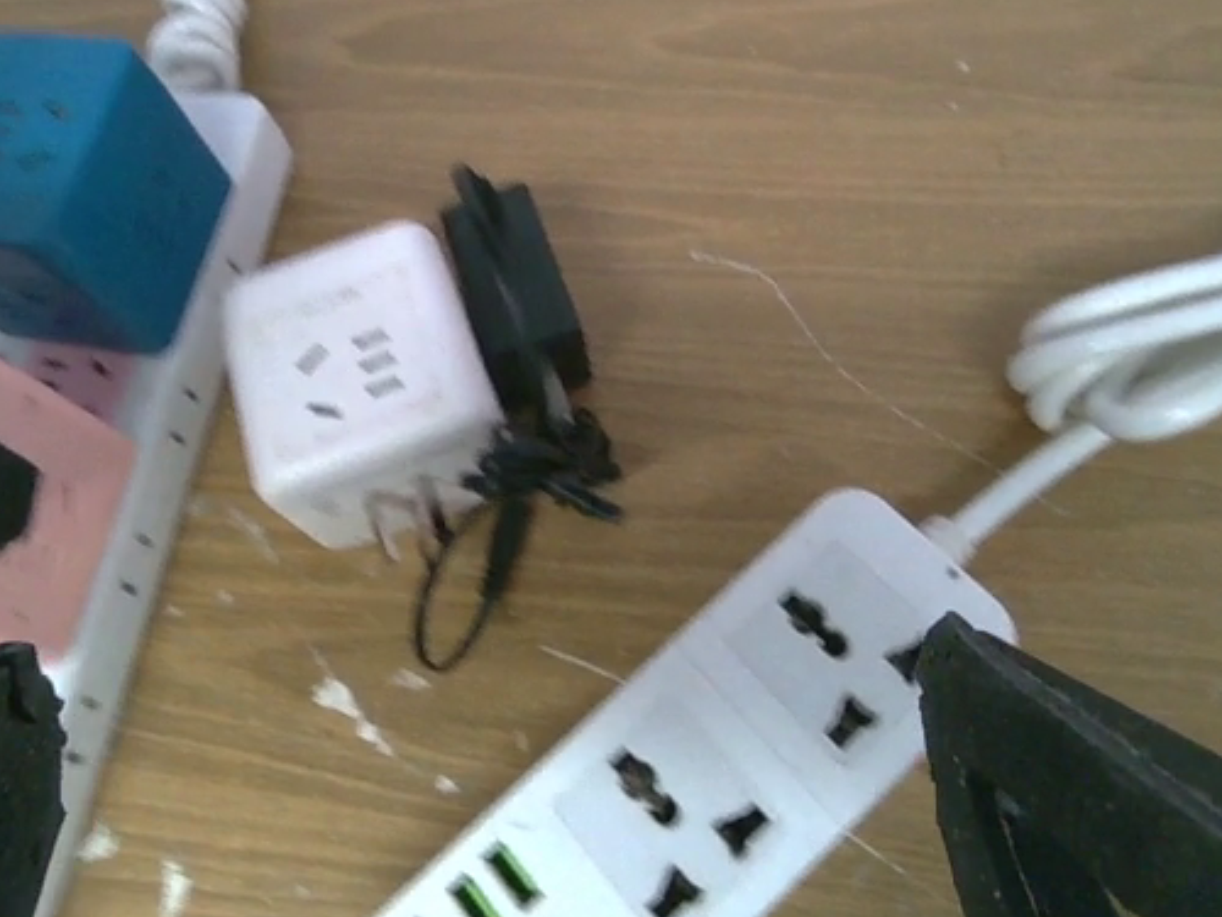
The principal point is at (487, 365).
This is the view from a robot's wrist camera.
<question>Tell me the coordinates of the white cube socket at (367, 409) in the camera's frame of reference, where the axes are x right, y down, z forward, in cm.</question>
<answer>(-2.6, 1.0, 21.2)</answer>
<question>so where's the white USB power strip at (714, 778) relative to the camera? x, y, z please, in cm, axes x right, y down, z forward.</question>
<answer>(4.6, 8.4, 19.4)</answer>
